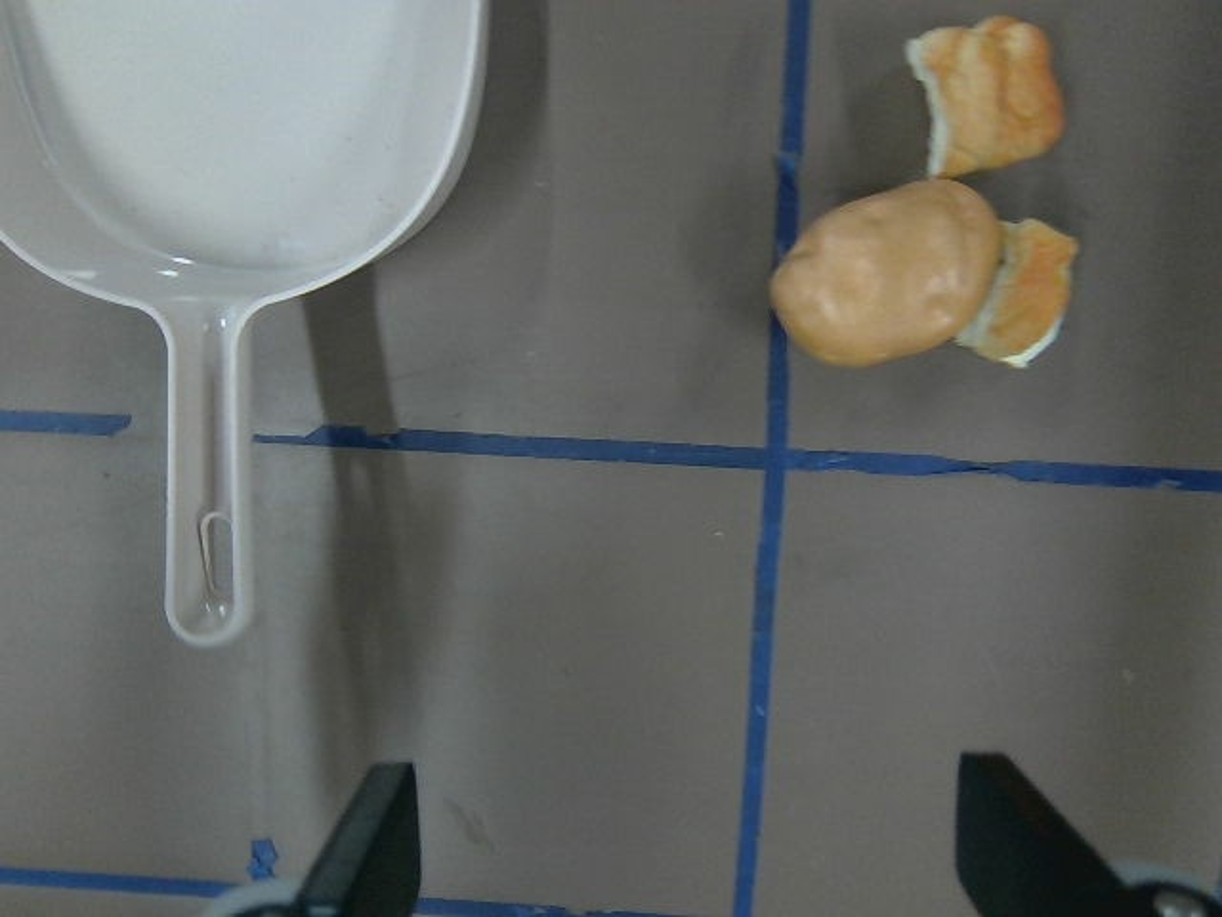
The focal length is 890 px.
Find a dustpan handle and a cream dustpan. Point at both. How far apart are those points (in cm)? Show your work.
Dustpan handle: pixel (210, 363), depth ≈ 33.9 cm
Cream dustpan: pixel (214, 157), depth ≈ 39.2 cm
Offset across the image ≈ 10.0 cm
Depth offset = 39.2 - 33.9 = 5.3 cm
Straight-line distance = √(offset across the image² + depth offset²) = √(10.0² + 5.3²) = 11.3 cm
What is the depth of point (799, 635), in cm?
42.4
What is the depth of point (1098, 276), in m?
0.390
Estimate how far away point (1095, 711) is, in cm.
42.6
